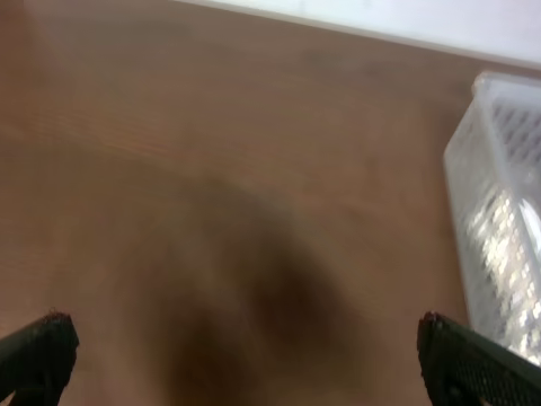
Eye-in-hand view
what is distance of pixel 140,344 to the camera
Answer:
24.8 centimeters
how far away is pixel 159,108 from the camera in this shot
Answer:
40.2 centimeters
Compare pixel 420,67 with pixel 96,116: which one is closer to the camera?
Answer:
pixel 96,116
